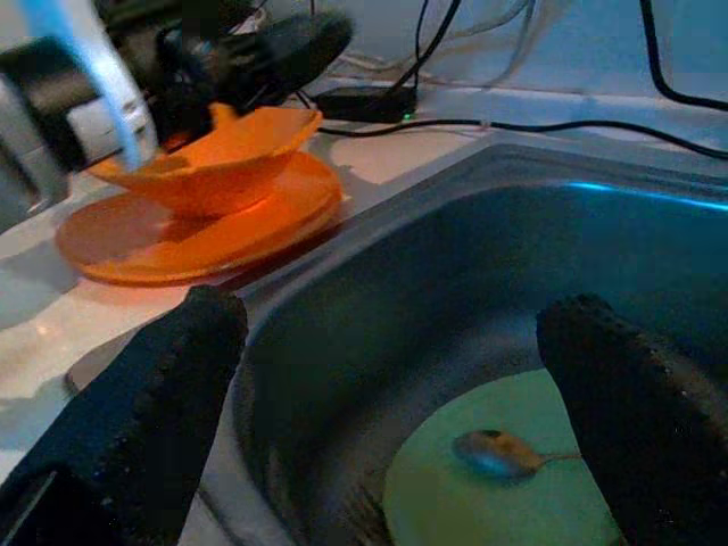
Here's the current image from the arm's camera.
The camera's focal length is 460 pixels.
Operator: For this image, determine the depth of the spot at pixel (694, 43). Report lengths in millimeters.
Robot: 360 mm
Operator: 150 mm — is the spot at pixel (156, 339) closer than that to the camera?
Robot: yep
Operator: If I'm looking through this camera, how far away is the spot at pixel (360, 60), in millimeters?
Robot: 619 mm
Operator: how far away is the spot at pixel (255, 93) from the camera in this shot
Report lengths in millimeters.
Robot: 225 mm
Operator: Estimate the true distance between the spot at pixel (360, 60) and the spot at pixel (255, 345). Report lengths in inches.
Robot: 19.0 in
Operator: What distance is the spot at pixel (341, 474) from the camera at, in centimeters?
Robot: 34.1 cm
